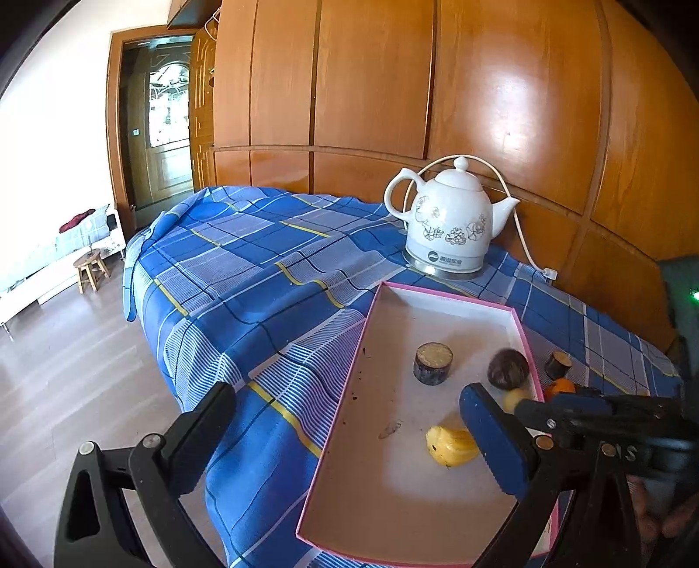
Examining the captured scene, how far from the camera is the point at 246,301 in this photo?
337mm

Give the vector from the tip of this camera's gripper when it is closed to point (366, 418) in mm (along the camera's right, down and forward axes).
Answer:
(16, 64, 87)

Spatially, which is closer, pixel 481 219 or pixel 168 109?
pixel 481 219

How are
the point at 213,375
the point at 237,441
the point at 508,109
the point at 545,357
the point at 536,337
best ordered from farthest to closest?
the point at 508,109
the point at 536,337
the point at 545,357
the point at 213,375
the point at 237,441

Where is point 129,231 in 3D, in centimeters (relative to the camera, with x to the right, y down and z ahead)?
(-200.4, -67.2, 179.9)

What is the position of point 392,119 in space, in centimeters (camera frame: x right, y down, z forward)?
(11.1, -45.7, 54.2)

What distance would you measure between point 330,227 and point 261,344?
0.38 metres

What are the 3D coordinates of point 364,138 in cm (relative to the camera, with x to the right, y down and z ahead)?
(4.5, -44.2, 61.6)

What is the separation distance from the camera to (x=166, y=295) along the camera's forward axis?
35.4cm

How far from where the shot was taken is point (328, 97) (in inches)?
23.86

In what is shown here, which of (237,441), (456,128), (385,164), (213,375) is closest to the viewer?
(237,441)

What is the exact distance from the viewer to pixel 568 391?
0.20m

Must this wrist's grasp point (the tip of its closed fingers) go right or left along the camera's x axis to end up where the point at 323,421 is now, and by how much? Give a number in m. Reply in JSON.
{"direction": "left", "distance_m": 0.021}

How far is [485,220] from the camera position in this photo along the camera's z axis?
373 mm

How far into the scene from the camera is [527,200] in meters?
0.44

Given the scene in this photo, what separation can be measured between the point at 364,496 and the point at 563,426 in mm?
143

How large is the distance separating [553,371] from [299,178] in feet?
2.89

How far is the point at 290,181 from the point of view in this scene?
869mm

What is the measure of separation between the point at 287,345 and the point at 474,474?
8.96 inches

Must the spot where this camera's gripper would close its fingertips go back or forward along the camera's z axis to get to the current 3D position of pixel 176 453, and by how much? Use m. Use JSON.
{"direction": "back", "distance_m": 0.072}

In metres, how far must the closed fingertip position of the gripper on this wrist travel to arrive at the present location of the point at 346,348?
0.14

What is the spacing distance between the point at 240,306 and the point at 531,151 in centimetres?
59.8

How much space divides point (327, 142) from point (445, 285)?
57.7 centimetres

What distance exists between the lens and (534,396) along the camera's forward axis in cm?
20.8

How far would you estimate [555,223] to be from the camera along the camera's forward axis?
414 mm

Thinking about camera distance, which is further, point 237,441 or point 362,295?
point 362,295

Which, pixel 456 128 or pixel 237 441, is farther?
pixel 456 128
